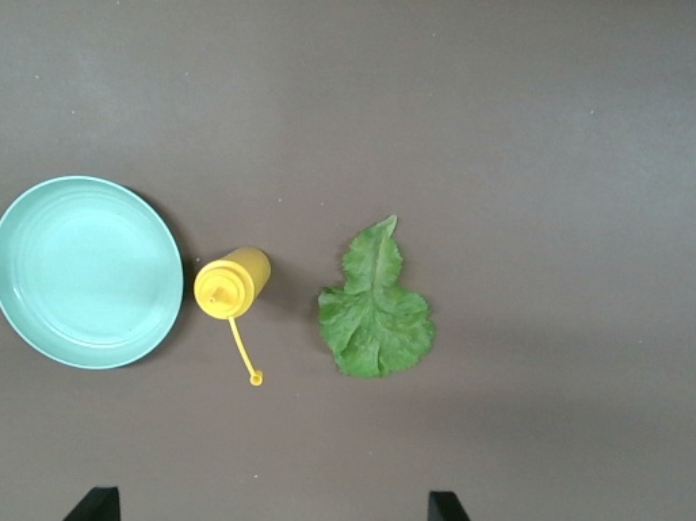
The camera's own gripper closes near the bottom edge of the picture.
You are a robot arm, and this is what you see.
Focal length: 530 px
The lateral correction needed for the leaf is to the right.
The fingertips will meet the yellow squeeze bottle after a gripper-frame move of 2 inches left, 2 inches up and 10 inches forward.
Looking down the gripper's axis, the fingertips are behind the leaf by 15 inches.
